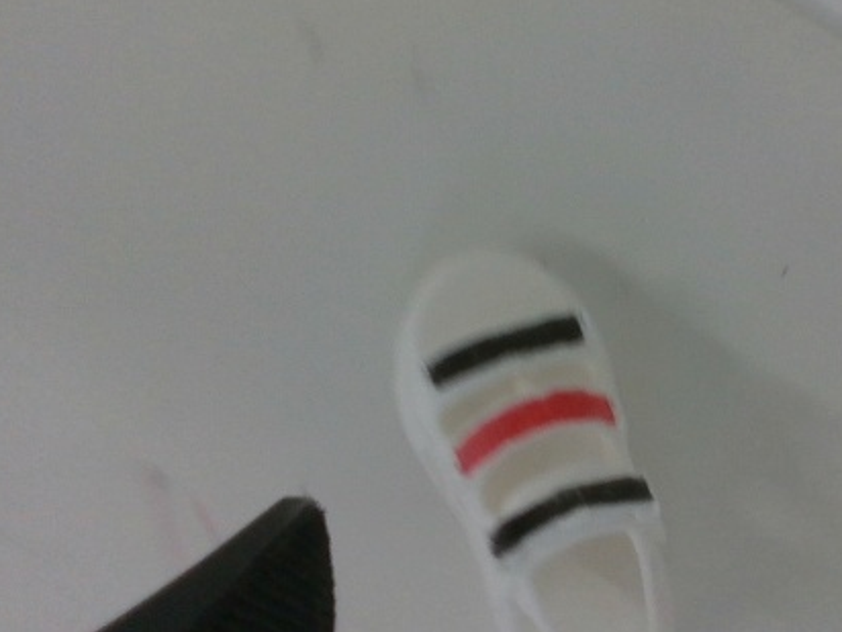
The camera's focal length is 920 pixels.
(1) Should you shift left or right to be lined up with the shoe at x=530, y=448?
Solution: Looks like left.
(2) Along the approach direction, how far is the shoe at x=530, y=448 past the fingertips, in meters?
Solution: The shoe at x=530, y=448: 0.096 m.
